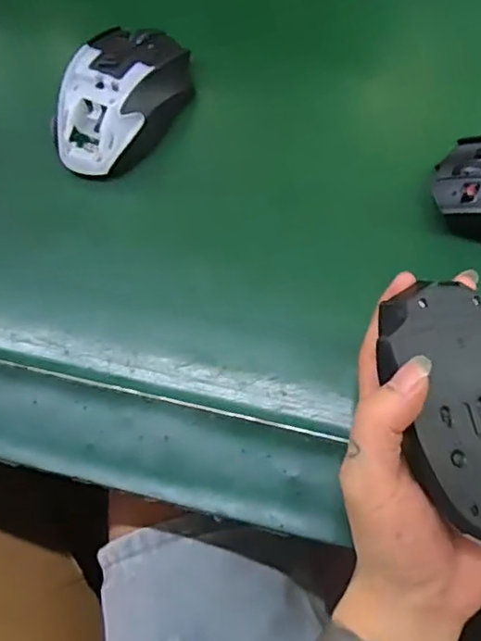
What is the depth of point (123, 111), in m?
0.40
